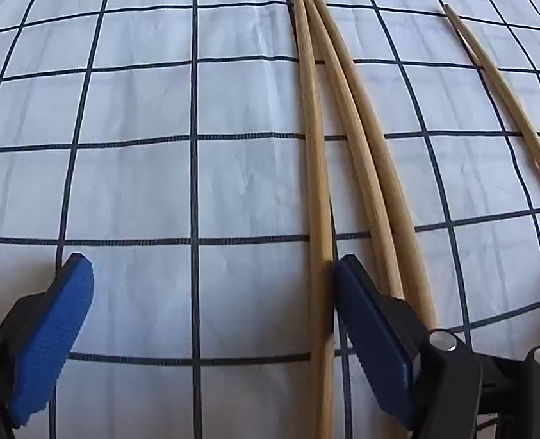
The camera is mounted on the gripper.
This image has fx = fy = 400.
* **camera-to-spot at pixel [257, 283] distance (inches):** 4.9
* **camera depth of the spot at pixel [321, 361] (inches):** 4.6
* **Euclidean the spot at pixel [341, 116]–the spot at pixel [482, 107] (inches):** 2.9
